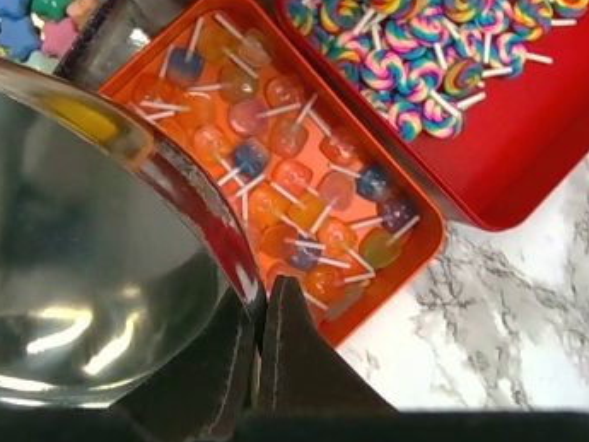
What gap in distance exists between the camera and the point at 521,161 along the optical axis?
41.9cm

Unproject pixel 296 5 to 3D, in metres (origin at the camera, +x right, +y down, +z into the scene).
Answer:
(0.001, -0.122, 0.376)

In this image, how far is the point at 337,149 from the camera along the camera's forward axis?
1.298ft

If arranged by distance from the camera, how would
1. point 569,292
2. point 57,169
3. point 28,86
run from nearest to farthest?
point 28,86, point 57,169, point 569,292

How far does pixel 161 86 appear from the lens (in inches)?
14.97

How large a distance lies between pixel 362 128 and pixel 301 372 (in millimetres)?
271

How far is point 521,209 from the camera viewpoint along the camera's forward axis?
377 mm

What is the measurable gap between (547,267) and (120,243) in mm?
353

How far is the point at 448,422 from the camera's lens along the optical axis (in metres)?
0.034

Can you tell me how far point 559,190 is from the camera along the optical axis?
1.412 ft

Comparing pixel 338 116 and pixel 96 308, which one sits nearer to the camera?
pixel 96 308

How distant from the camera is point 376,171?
40.2cm

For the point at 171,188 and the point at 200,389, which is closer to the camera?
the point at 200,389

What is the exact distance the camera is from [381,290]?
38.2 centimetres

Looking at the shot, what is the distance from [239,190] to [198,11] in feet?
0.340

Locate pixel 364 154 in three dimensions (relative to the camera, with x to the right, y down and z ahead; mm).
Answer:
(42, -40, 405)

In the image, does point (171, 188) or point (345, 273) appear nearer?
point (171, 188)

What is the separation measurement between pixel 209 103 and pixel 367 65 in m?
0.094

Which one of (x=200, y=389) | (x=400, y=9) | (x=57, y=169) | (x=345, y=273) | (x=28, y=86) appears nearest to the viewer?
(x=200, y=389)

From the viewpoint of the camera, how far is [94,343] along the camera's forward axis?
15.3cm

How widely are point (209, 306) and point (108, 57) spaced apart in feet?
0.934

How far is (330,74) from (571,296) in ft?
0.734

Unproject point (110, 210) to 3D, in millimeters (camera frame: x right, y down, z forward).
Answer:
(-39, -2, 143)
